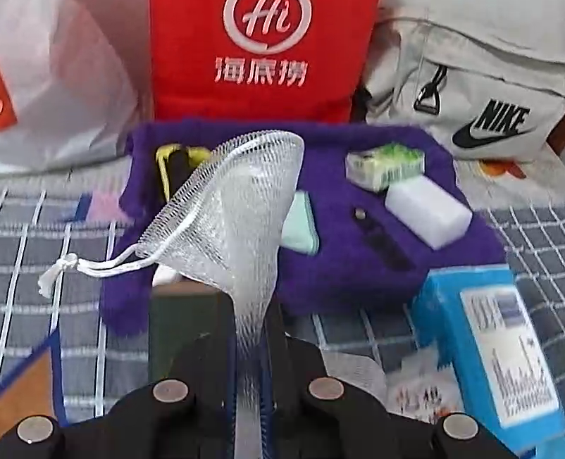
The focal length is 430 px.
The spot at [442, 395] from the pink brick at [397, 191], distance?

There isn't a pink brick in this view.

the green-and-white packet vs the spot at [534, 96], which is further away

The spot at [534, 96].

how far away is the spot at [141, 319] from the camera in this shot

About 300 mm.

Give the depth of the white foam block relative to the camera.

About 402 mm.

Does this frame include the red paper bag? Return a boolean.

True

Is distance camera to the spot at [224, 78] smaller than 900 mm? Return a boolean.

True

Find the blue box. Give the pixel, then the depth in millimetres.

[489, 355], 282 mm

